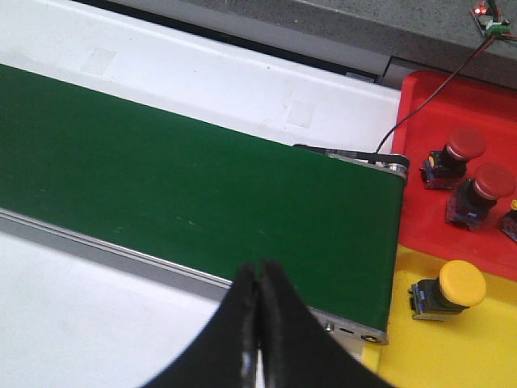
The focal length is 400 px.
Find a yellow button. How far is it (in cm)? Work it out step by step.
Pixel: (462, 282)
Opposite edges: (439, 283), (485, 283)
Span in pixels = 485 - 439 = 46 px
Physical span ≈ 3.7 cm
Depth = focal length × physical span / span in pixels = 400 × 3.7 / 46 = 32.2 cm
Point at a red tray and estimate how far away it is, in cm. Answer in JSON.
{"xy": [483, 107], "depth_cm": 51.2}
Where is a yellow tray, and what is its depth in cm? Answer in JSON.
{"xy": [467, 351], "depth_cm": 36.7}
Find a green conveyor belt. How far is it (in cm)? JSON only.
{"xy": [205, 197], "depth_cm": 35.5}
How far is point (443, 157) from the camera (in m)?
0.42
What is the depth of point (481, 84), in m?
0.49
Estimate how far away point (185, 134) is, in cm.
38.8
